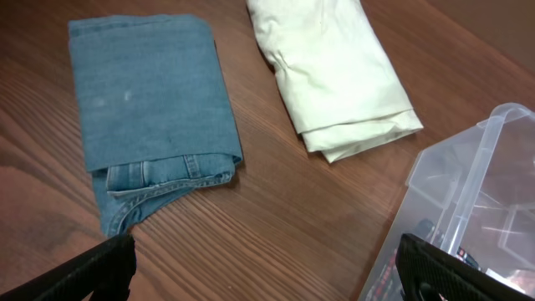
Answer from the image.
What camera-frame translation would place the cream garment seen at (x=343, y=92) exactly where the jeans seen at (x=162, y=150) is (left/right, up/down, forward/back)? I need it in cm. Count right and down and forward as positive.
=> -22.0, 7.8, -6.1
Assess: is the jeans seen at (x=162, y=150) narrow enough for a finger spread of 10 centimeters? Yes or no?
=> no
